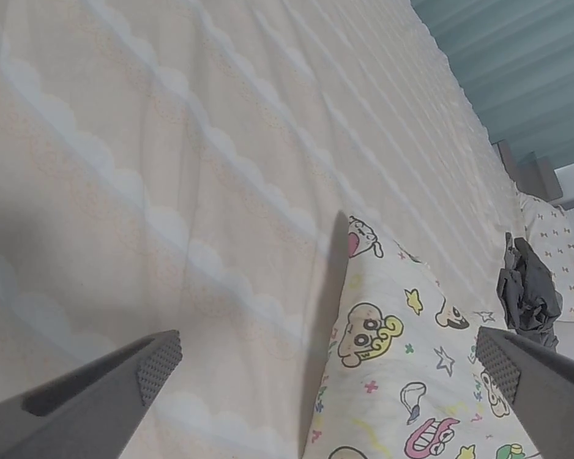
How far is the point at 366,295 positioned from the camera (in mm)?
225

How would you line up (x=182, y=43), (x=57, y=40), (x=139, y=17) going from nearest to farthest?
(x=57, y=40) < (x=139, y=17) < (x=182, y=43)

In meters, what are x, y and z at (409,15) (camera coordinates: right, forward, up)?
(0.390, 0.834, 0.690)

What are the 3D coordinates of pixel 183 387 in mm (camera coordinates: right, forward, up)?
(-55, 159, -83)

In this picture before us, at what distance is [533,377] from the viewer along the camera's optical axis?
0.205ft

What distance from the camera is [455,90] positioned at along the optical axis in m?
0.950

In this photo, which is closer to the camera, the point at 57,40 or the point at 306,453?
the point at 57,40

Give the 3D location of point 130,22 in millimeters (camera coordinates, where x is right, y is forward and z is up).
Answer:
(-113, 181, 138)

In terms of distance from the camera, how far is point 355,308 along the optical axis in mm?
222

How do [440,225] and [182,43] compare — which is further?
[440,225]

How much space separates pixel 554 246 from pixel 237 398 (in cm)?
166.9

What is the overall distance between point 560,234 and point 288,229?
1.725 meters

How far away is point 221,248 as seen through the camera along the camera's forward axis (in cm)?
20.0

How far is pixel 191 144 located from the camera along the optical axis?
0.200 m

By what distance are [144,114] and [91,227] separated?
77 millimetres

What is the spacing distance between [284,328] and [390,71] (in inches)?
19.45

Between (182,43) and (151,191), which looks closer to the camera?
(151,191)

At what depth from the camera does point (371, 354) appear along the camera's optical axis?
0.200 metres

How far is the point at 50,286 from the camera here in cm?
12.7

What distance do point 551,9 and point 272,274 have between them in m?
1.663

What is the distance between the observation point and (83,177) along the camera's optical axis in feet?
0.488

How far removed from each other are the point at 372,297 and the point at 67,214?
19.5cm

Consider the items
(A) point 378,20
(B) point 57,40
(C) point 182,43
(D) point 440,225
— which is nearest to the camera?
(B) point 57,40
